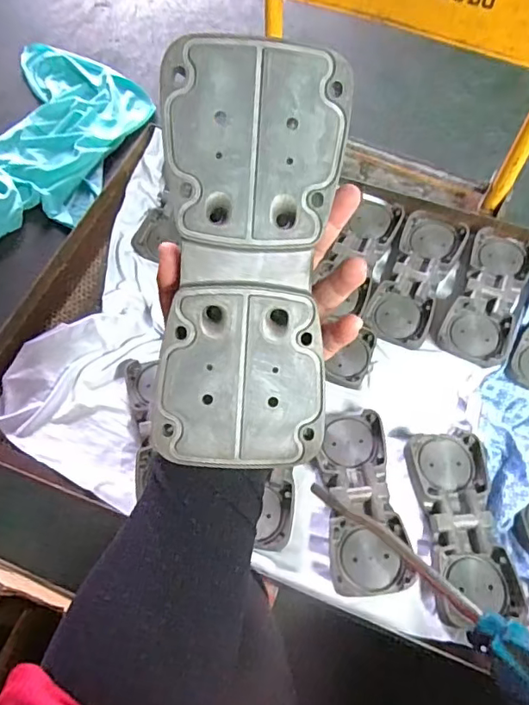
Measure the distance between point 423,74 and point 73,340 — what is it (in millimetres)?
987

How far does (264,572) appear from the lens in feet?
2.122

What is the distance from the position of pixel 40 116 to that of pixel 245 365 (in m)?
1.234

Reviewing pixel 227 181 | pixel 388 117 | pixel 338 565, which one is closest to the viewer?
pixel 227 181

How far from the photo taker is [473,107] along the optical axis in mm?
1207

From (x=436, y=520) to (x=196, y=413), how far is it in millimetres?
477

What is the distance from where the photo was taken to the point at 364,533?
666 millimetres

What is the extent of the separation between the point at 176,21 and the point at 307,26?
46.3 centimetres

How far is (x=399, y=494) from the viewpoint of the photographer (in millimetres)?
721

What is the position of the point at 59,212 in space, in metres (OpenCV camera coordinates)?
(-0.449, -0.306, 1.147)

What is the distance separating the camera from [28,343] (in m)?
0.828

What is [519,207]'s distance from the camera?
1123 mm

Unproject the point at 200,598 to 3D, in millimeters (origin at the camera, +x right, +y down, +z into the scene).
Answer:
(-38, 145, 308)

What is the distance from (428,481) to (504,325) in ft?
0.927

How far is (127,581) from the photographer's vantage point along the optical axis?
303mm

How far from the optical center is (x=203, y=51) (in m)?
0.271

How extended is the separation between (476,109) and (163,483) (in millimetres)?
1224

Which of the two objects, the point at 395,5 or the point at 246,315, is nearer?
the point at 246,315

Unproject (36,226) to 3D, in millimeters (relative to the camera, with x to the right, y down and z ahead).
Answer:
(-497, -275, 1142)

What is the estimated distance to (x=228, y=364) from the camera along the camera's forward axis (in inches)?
11.86

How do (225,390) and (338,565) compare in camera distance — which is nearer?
(225,390)

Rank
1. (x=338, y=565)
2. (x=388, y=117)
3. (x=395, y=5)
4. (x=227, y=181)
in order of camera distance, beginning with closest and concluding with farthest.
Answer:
(x=227, y=181) < (x=338, y=565) < (x=395, y=5) < (x=388, y=117)

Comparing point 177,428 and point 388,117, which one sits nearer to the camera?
point 177,428
